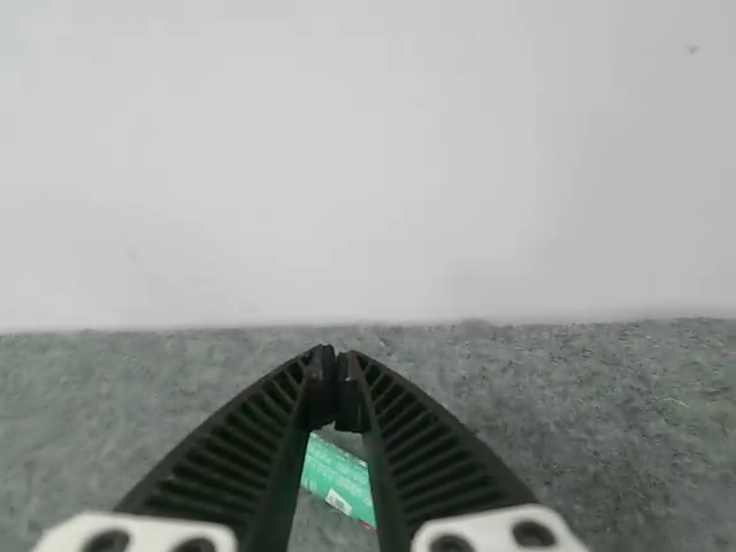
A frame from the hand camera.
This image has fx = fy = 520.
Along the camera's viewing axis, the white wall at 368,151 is 20.0 cm out.
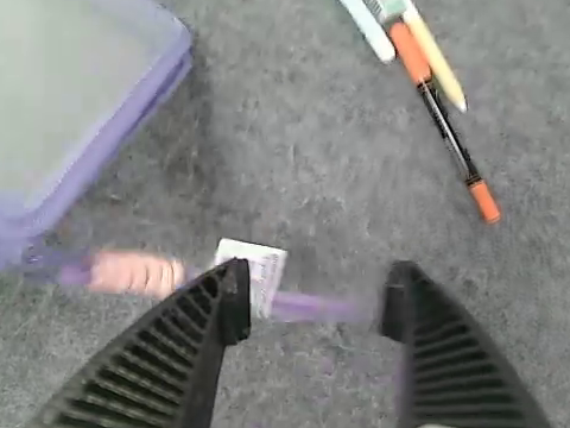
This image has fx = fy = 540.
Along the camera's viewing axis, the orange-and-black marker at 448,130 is 35.2 cm out.
